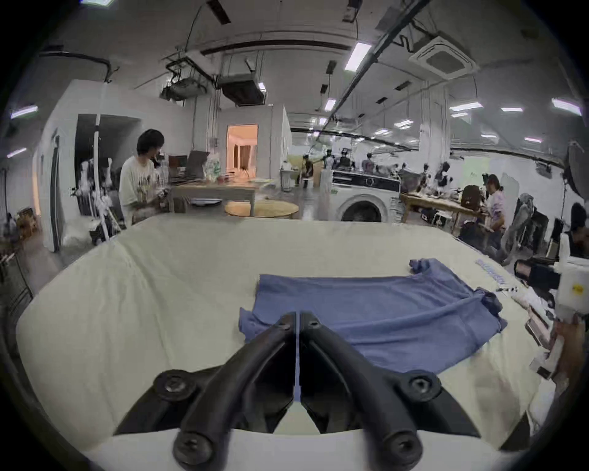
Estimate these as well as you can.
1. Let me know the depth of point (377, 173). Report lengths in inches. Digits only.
59.0
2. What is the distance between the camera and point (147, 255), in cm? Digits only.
44.2
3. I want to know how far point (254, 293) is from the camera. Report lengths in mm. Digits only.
370
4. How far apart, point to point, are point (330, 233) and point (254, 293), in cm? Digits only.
50.0
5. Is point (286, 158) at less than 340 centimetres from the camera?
No.
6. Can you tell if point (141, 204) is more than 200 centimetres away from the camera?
No.
